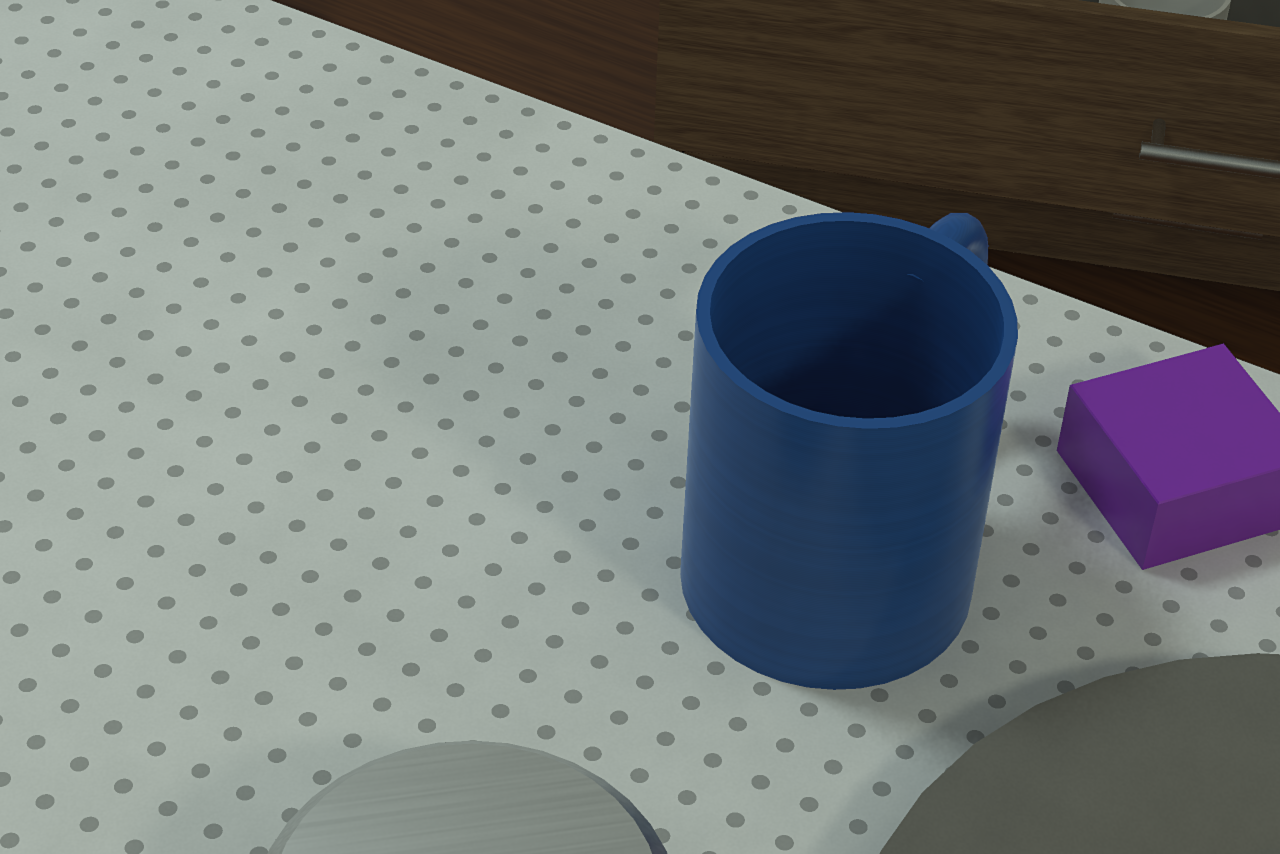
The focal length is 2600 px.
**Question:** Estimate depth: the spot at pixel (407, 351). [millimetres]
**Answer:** 675

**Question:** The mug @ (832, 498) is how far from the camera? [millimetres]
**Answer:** 554

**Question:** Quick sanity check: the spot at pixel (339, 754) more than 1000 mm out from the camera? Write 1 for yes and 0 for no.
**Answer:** 0

